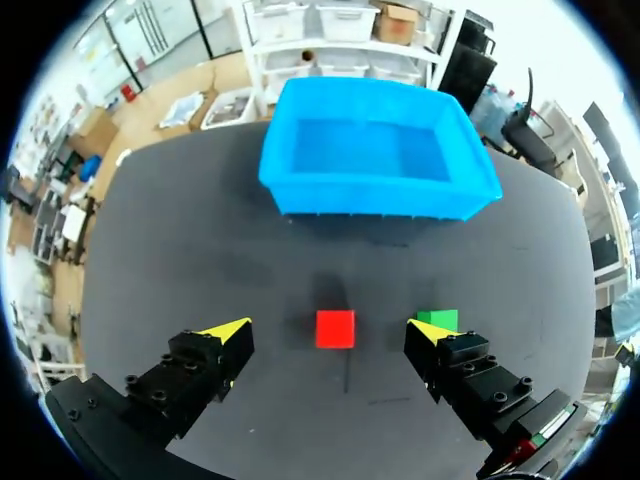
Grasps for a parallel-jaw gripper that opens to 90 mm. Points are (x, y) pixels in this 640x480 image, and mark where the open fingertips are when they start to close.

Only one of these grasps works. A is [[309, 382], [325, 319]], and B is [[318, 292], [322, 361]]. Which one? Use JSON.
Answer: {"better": "B", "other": "finger_hits_object"}

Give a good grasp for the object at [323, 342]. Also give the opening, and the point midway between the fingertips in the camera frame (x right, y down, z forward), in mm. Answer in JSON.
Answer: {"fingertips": [[305, 326], [363, 326]], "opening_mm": 52, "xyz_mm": [5, 74, 180]}

